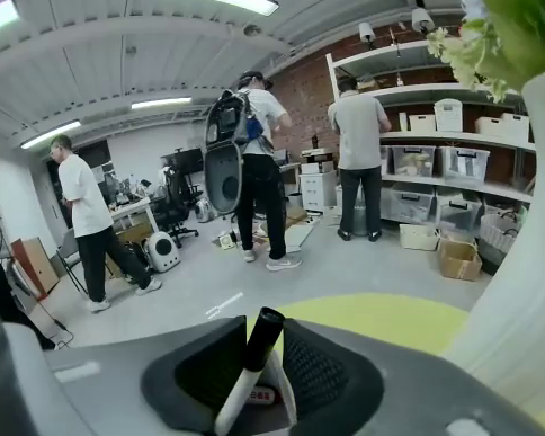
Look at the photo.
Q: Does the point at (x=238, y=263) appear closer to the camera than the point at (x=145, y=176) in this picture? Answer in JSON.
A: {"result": true}
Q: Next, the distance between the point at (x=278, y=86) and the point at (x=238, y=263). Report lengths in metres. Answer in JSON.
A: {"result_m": 3.09}
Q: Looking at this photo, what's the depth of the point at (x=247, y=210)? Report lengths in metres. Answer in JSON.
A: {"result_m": 1.39}
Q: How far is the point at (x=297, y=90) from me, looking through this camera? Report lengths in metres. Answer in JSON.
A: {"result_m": 2.54}
